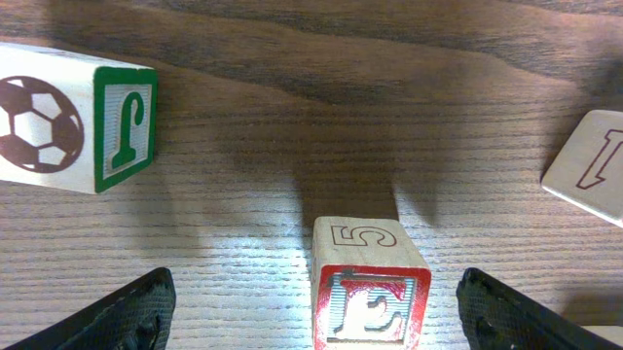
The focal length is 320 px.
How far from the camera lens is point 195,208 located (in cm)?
10.8

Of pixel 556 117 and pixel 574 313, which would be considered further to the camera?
pixel 574 313

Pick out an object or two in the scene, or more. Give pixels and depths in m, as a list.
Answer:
- pale cube (596, 168): 0.092 m

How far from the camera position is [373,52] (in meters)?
0.095

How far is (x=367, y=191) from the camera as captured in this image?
4.26 inches

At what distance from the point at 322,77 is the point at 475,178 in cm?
6.2

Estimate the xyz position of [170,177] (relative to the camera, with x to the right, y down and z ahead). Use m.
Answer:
(-0.048, 0.001, 0.104)

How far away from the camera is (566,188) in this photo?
3.88 inches

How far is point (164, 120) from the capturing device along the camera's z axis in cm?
9.9

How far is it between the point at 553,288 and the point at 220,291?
129 mm

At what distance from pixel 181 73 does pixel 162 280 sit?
0.062m

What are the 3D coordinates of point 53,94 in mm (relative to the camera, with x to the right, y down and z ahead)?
(-56, -17, 67)

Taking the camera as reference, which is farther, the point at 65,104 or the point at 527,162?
the point at 527,162

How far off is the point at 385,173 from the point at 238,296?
71 millimetres

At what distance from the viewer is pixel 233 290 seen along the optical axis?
0.118 meters

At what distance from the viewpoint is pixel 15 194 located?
0.343ft

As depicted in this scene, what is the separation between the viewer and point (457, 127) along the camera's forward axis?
0.337 ft

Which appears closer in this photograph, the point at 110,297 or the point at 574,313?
the point at 110,297
